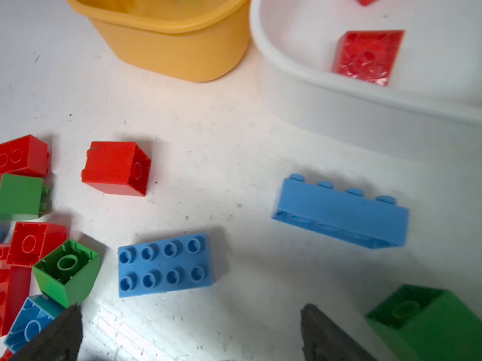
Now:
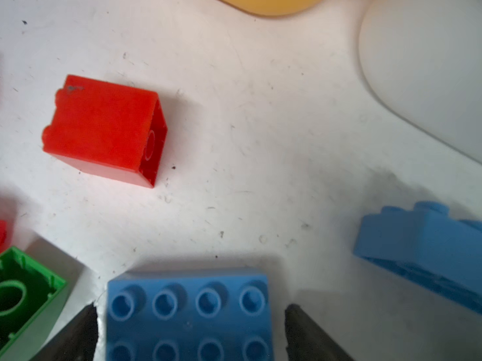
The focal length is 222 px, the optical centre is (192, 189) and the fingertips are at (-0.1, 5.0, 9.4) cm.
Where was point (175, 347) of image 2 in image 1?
[152, 276]
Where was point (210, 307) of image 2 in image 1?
[171, 253]
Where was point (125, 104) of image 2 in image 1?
[120, 151]
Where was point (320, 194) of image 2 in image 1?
[247, 184]
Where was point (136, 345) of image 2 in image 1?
[133, 277]
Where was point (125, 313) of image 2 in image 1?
[126, 261]
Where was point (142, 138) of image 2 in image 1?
[130, 167]
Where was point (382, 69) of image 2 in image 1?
[273, 102]
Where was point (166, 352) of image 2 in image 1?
[148, 279]
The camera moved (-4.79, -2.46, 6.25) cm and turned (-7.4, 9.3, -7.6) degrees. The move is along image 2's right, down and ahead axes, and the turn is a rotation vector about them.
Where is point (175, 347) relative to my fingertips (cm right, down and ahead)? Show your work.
Match in image 1: (152, 276)
Lens distortion: small
Corrected for the turn = (152, 276) rotated by (7.4, -9.3, 7.6) degrees = (106, 239)
Shift in y = 239 - 347 = -108 px
Pixels from centre = 239 - 189 = 50 px
Depth = (focal length · move down - pixels from centre · move ahead) / shift = (222 · (-2.46) - 50 · 6.25) / (-108) = (-546.12 - 312.5) / (-108) = -858.62 / (-108) = 8.0 cm
Right of the camera ≈ -0.6 cm
Down from the camera ≈ 5.3 cm
From the fingertips = (right, down, depth) - fingertips = (-0.6, 5.3, 8.0) - (-0.1, 5.0, 9.4) = (-0.5, 0.3, -1.4) cm
Between the fingers? yes
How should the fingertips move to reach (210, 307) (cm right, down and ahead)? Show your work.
Match in image 1: (171, 253)
Lens distortion: small
Corrected for the turn = (171, 253) rotated by (7.4, -9.3, 7.6) degrees = (128, 219)
Shift in y = 219 - 307 = -88 px
Pixels from centre = 219 - 189 = 30 px
Depth = (focal length · move down - pixels from centre · move ahead) / shift = (222 · (-2.46) - 30 · 6.25) / (-88) = (-546.12 - 187.5) / (-88) = -733.62 / (-88) = 8.3 cm
Right of the camera ≈ 0.7 cm
Down from the camera ≈ 4.2 cm
From the fingertips = (right, down, depth) - fingertips = (0.7, 4.2, 8.3) - (-0.1, 5.0, 9.4) = (0.8, -0.8, -1.1) cm
Between the fingers? maybe
